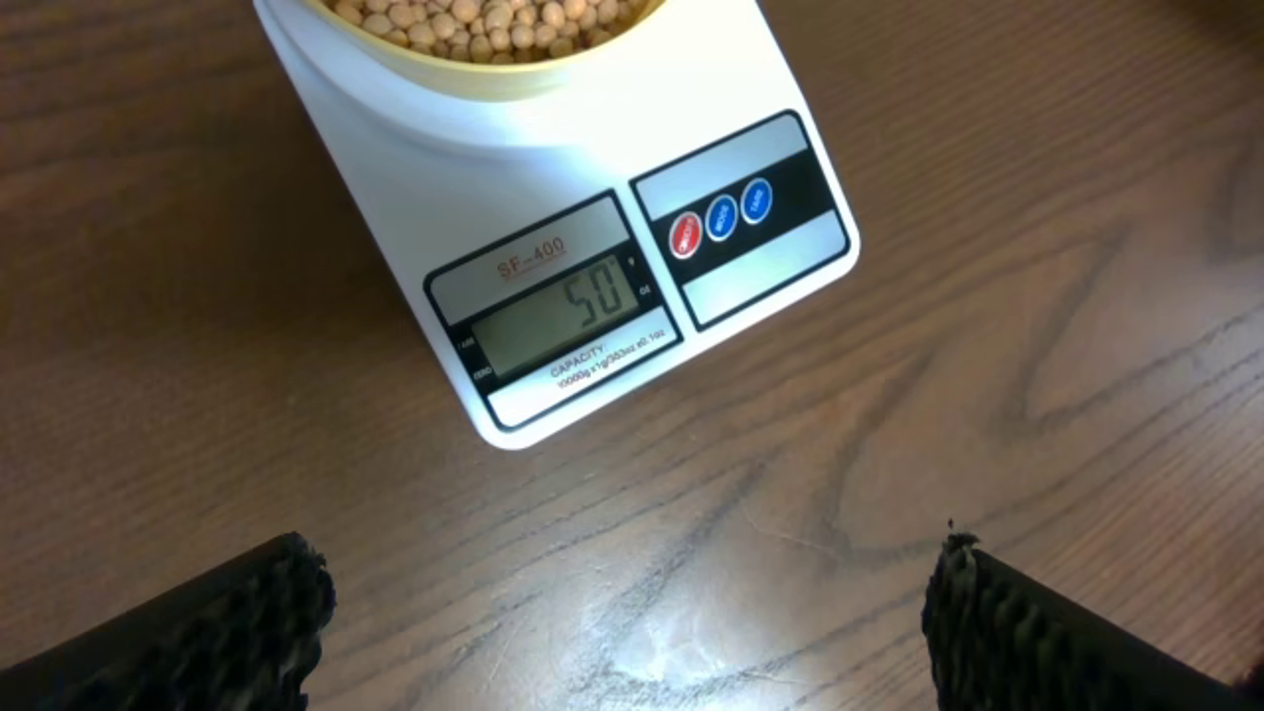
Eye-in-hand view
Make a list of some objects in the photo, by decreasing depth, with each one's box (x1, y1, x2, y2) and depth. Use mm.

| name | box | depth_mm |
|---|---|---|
| white digital kitchen scale | [255, 0, 861, 448] | 204 |
| chickpea | [510, 24, 535, 49] | 169 |
| yellow bowl | [304, 0, 666, 101] | 164 |

